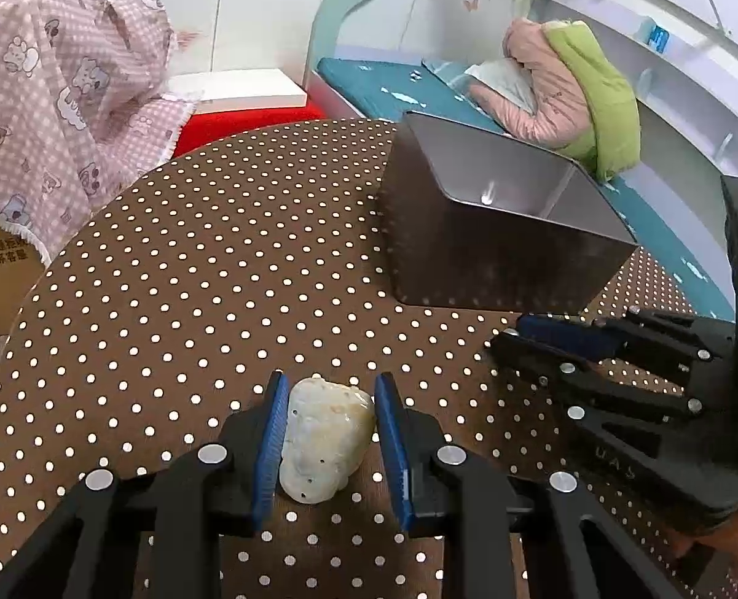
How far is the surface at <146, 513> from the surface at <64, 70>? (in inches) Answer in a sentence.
The distance of the surface at <146, 513> from the surface at <64, 70> is about 29.5 inches.

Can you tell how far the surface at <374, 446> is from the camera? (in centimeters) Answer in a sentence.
From the lens, the surface at <374, 446> is about 14.5 centimeters away.

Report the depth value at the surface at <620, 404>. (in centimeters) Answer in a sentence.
The estimated depth of the surface at <620, 404> from the camera is 12.0 centimeters.

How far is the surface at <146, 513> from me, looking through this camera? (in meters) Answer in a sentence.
From the viewpoint of this photo, the surface at <146, 513> is 0.059 meters away.

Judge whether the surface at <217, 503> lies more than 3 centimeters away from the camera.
yep

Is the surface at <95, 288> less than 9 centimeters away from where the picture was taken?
nope

